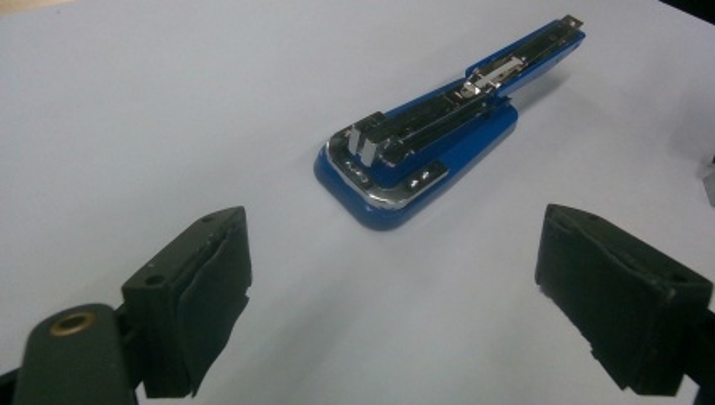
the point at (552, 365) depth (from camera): 15.5 cm
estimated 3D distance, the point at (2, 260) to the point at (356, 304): 14.4 cm
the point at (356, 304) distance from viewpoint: 15.8 cm
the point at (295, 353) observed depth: 14.3 cm
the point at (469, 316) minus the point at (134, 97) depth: -4.5 cm
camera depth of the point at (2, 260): 14.6 cm
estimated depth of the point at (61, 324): 6.1 cm
